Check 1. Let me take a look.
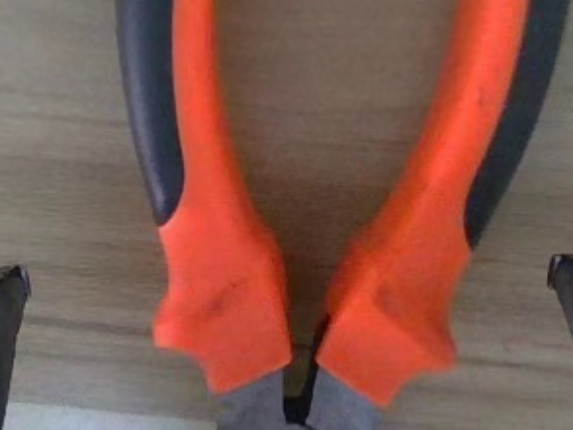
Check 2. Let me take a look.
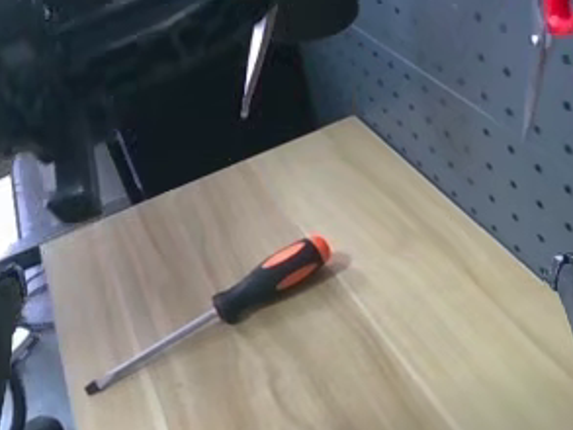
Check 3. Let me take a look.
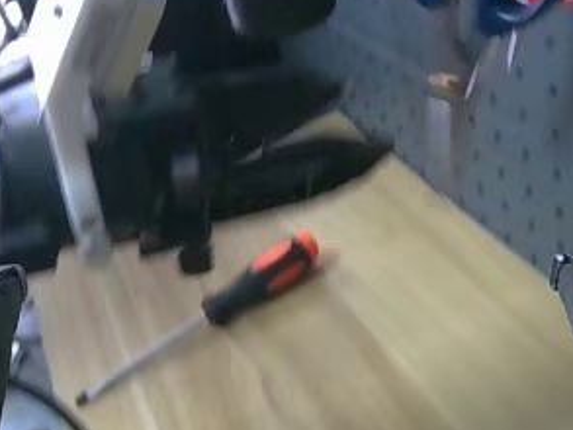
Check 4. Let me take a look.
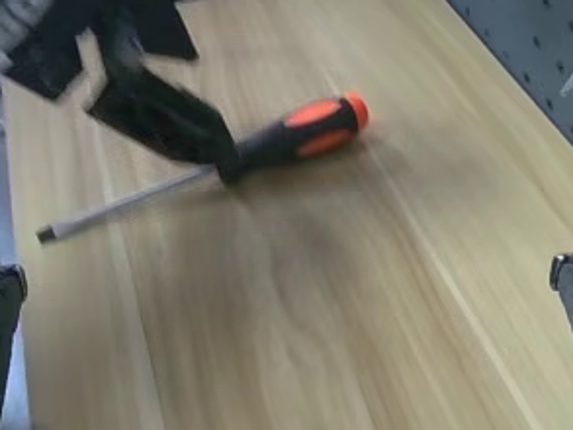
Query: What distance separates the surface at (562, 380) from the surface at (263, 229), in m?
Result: ~0.149 metres
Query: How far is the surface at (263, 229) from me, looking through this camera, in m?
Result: ~0.379 metres
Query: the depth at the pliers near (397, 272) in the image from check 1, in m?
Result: ~0.103 metres
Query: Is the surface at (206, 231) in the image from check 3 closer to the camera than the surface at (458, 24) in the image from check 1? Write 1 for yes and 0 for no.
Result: 0
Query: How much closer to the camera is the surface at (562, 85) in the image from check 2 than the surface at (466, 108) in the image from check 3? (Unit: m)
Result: 0.079 metres
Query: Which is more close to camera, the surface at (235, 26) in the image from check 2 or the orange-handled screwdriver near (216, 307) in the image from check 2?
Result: the surface at (235, 26) in the image from check 2
